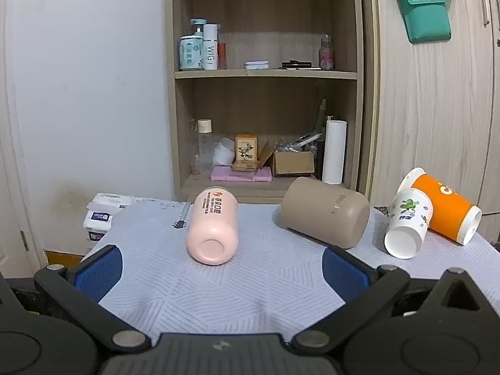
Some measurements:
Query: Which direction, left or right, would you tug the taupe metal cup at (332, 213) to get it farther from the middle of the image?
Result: right
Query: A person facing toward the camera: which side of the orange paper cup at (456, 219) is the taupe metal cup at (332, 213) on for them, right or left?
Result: right
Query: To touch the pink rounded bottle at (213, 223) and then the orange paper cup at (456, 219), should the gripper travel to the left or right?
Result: right
